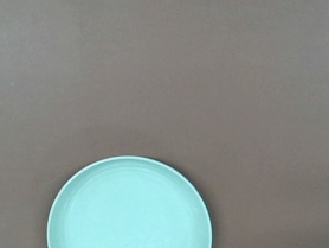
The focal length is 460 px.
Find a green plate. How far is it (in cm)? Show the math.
Pixel: (130, 234)
Endpoints: (46, 235), (212, 235)
Apparent size = 212 - 46 = 166 px
Actual size ≈ 19.9 cm
Distance from the camera = focal length * actual size / apparent size = 460 * 19.9 / 166 = 55.1 cm
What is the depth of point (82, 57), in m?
0.537
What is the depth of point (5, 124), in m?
0.555
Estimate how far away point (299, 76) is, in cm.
53.1
